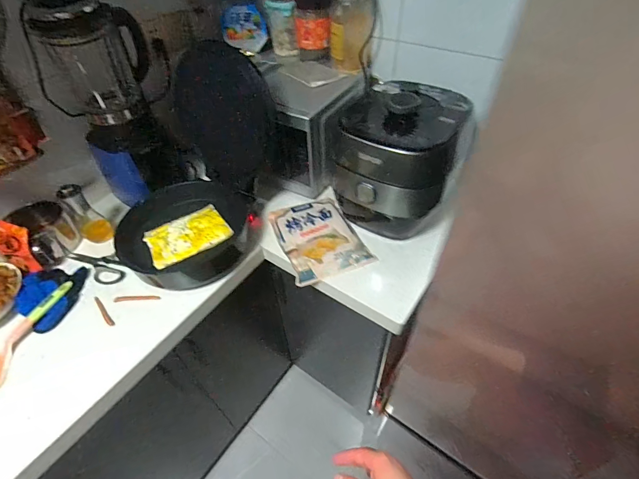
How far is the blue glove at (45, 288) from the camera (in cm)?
74.4
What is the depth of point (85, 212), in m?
0.804
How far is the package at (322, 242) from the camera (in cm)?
86.3
